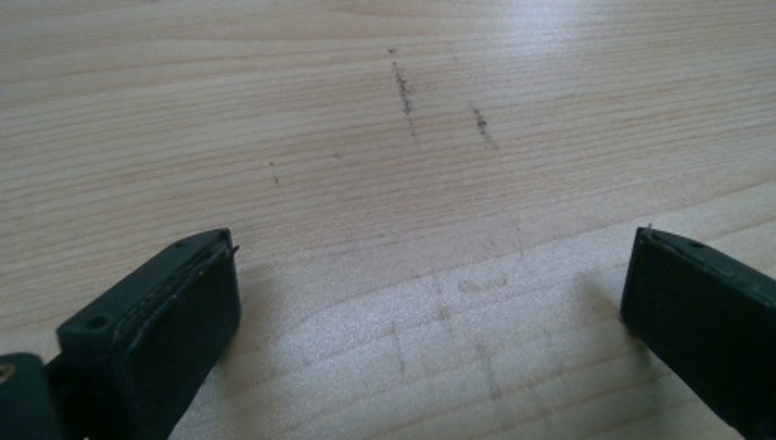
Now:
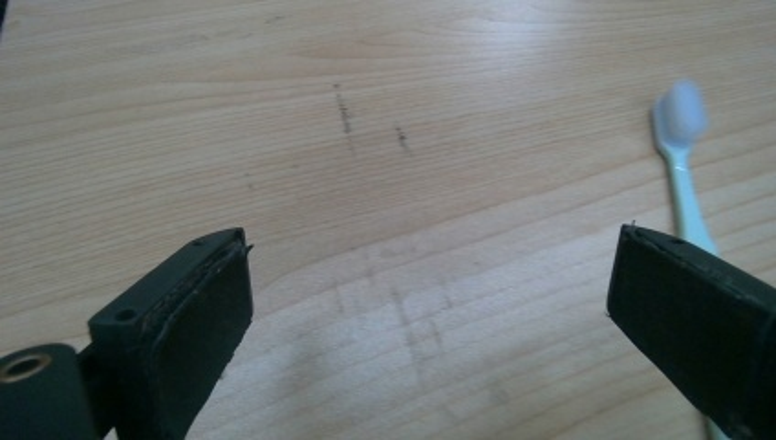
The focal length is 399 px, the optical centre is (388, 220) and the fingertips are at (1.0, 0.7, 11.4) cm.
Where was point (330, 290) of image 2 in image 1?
[388, 337]
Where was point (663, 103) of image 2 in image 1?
out of view
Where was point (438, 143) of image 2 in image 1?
[531, 133]
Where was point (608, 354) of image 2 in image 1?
out of view
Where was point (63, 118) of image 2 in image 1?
[37, 79]
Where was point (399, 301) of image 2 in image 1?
[487, 360]
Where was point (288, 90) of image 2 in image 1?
[328, 55]
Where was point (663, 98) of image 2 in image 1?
out of view
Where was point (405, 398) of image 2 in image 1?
out of view
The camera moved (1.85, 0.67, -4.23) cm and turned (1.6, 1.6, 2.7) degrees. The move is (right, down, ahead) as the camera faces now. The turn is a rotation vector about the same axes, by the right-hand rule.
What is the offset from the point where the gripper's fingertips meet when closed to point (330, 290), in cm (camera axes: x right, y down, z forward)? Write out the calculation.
Match in image 1: (388, 337)
Lens distortion: small
Corrected for the turn = (388, 337) rotated by (-1.6, -1.6, -2.7) degrees = (383, 349)
Shift in y = 349 - 290 = 59 px
Pixels from centre = 349 - 220 = 129 px
Depth = (focal length · move down - pixels from centre · move ahead) / shift = (399 · 0.67 - 129 · (-4.23)) / 59 = (267.33 - (-545.67)) / 59 = 813 / 59 = 13.8 cm
Right of the camera = (x - centre x) · depth / focal length = (330 - 388) · 13.8 / 399 = -2.0 cm
Down from the camera = (y - centre y) · depth / focal length = (290 - 220) · 13.8 / 399 = 2.4 cm
From the fingertips = (right, down, depth) - fingertips = (-2.0, 2.4, 13.8) - (1.0, 0.7, 11.4) = (-3.0, 1.7, 2.4) cm
Is that point where the fingertips would close? no
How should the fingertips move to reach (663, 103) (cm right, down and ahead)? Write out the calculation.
Match in image 1: out of view, so can't triangulate
Depth by eye ≈ 16.5 cm
Right of the camera = (x - centre x) · depth / focal length = (663 - 388) · 16.5 / 399 = 11.4 cm
Down from the camera = (y - centre y) · depth / focal length = (103 - 220) · 16.5 / 399 = -4.8 cm
From the fingertips = (right, down, depth) - fingertips = (11.4, -4.8, 16.5) - (1.0, 0.7, 11.4) = (10.4, -5.5, 5.1) cm
Is that point where the fingertips would close? no
